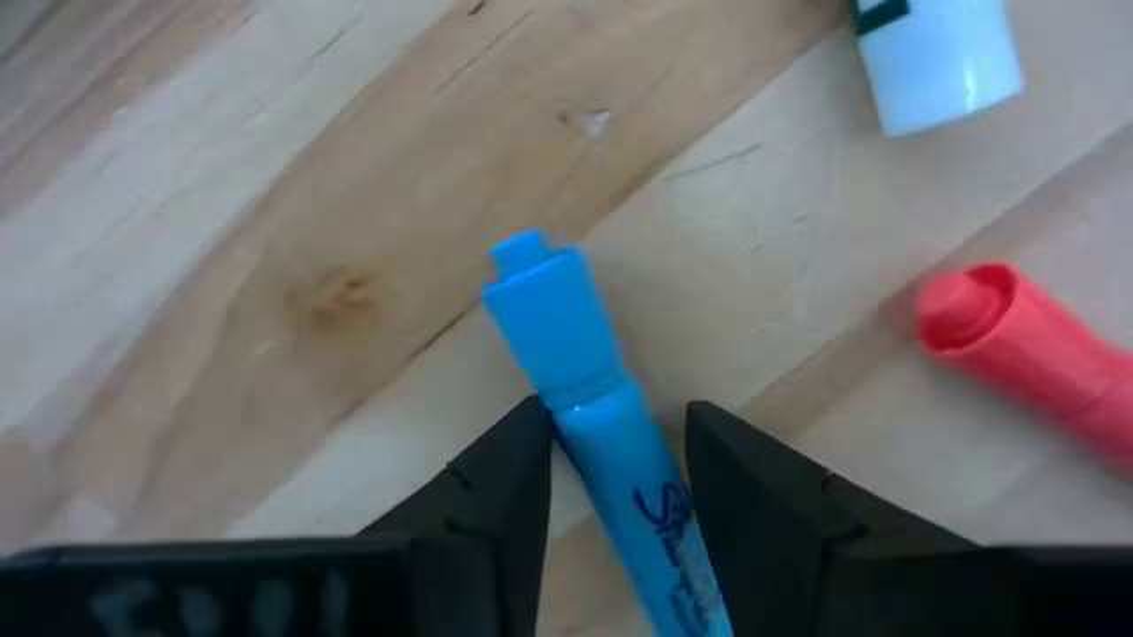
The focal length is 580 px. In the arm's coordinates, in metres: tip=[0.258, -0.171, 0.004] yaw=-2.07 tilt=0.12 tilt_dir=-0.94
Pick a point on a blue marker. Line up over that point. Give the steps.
Blue marker: at (576, 354)
Spot straight below the gripper: (624, 423)
Error right in the image ≈ -0.009 m
Error up in the image ≈ 0.017 m
Image right, in the arm's axes = (cos(yaw), sin(yaw)) = (cos(-2.07), sin(-2.07)) = (-0.479, -0.878)
Image up, in the arm's axes = (-sin(yaw), cos(yaw)) = (0.878, -0.479)
Move = error right × image right + error up × image up = -0.009 × (-0.479, -0.878) + 0.017 × (0.878, -0.479) = (0.019, 0.000) m
Target = tip + move = (0.258, -0.171) + (0.019, 0.000) = (0.277, -0.171) m
Length of the move = √(0.019² + 0.000²) = 0.019 m
Lined up already (within 0.02 m)? 0.019 < 0.02, so yes
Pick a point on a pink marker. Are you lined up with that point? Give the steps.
Pink marker: at (1036, 354)
Spot straight below the gripper: (624, 423)
Error right in the image ≈ 0.067 m
Error up in the image ≈ 0.017 m
Image right, in the arm's axes = (cos(yaw), sin(yaw)) = (cos(-2.07), sin(-2.07)) = (-0.479, -0.878)
Image up, in the arm's axes = (-sin(yaw), cos(yaw)) = (0.878, -0.479)
Move = error right × image right + error up × image up = 0.067 × (-0.479, -0.878) + 0.017 × (0.878, -0.479) = (-0.017, -0.067) m
Target = tip + move = (0.258, -0.171) + (-0.017, -0.067) = (0.241, -0.238) m
Length of the move = √((-0.017)² + (-0.067)²) = 0.069 m
Lined up (within 0.02 m)? 0.069 ≥ 0.02, so no
